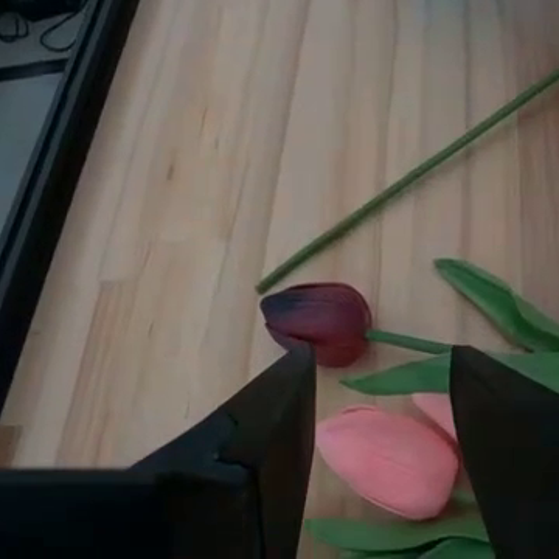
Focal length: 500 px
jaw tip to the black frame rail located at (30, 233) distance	24.4 cm
